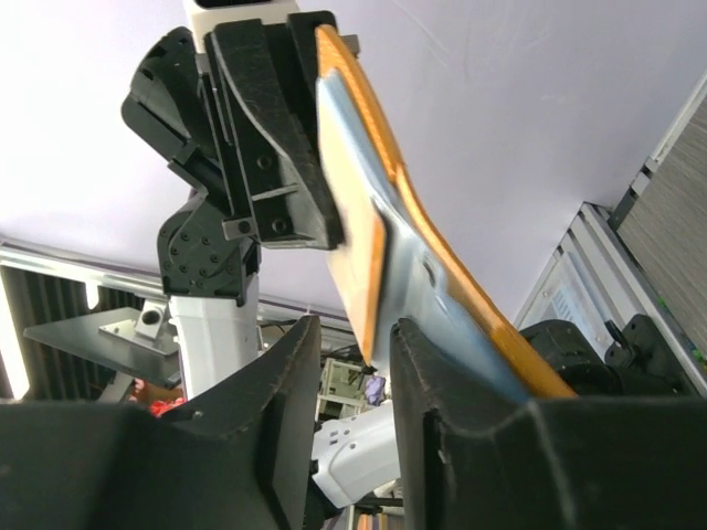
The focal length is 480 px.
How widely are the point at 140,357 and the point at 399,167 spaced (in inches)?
25.86

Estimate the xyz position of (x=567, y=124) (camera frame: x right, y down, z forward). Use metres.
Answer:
(0.263, -0.173, 0.581)

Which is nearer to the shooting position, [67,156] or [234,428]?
[234,428]

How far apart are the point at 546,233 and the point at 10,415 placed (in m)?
0.709

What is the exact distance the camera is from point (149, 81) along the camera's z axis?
11.17 inches

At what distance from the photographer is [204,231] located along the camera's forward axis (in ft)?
1.020

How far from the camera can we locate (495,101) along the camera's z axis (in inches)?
22.52

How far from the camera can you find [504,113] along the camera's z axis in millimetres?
580

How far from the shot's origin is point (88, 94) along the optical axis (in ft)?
1.961

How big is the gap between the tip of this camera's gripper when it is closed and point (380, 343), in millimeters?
16

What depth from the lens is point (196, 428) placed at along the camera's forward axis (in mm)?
67

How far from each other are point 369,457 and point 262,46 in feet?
1.064

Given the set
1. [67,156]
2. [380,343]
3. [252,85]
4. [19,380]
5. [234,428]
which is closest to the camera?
[234,428]

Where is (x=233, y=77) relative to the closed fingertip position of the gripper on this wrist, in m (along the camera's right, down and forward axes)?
(-0.050, -0.098, 0.053)

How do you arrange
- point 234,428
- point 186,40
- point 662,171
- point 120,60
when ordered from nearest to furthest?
point 234,428, point 186,40, point 662,171, point 120,60

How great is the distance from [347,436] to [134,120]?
30.0 cm

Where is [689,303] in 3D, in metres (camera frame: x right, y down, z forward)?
(0.301, 0.034, 0.418)

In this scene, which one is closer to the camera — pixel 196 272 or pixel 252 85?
pixel 252 85

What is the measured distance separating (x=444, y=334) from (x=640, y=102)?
0.581 meters

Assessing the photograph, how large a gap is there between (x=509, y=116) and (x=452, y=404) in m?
0.571

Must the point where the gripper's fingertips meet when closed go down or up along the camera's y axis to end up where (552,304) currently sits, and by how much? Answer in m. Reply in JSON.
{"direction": "down", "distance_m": 0.034}

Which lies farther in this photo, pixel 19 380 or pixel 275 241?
pixel 19 380

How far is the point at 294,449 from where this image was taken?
3.82 inches

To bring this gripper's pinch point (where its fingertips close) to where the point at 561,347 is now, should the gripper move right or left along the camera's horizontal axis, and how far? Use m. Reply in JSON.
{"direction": "right", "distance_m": 0.166}

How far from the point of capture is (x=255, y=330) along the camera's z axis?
37.7 cm

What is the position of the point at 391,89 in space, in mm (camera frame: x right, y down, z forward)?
(46, -209, 572)

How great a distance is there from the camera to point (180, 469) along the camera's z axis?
0.152ft
